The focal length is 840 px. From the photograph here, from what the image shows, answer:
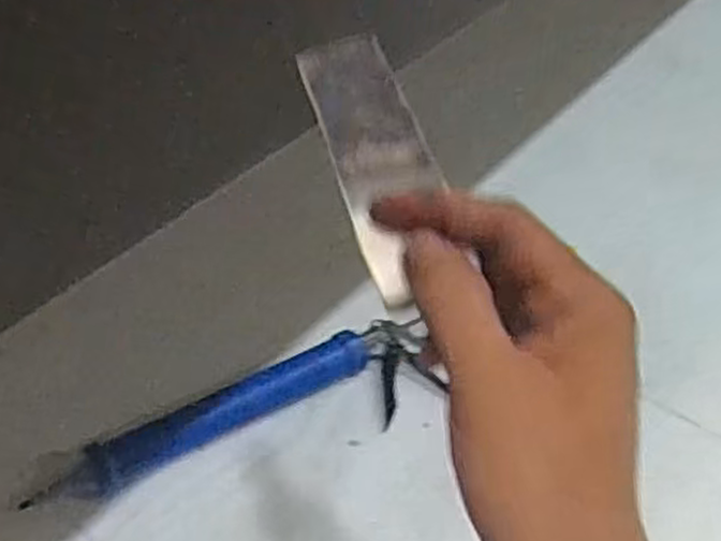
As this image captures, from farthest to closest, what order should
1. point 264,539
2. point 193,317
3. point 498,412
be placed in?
point 193,317 → point 264,539 → point 498,412

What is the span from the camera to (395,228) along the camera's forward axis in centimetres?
28.6

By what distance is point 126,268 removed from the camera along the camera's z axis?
101.9 cm

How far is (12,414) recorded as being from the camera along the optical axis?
37.45 inches

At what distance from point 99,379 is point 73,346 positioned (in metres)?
0.052

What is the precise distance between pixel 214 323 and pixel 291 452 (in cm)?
19.0

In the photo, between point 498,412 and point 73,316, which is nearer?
point 498,412

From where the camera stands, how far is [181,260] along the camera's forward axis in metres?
1.044

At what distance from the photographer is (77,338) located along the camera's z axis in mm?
994

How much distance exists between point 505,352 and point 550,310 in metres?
0.023

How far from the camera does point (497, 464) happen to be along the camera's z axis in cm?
24.9

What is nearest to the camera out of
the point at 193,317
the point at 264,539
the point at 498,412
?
the point at 498,412

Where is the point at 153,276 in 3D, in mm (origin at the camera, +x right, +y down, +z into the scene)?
(-256, 7, 1034)

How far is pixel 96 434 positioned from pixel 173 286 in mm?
201

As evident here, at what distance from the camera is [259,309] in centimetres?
106.9

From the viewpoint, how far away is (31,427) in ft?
3.154

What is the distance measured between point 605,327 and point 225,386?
85.0cm

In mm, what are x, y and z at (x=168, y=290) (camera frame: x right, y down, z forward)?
(-239, 25, 1041)

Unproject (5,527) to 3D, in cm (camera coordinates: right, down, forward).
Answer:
(-39.7, 28.7, 92.8)

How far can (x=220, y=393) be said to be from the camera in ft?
3.483

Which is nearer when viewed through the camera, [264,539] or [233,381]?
[264,539]

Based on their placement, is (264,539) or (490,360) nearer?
(490,360)

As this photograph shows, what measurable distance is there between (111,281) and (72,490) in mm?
249
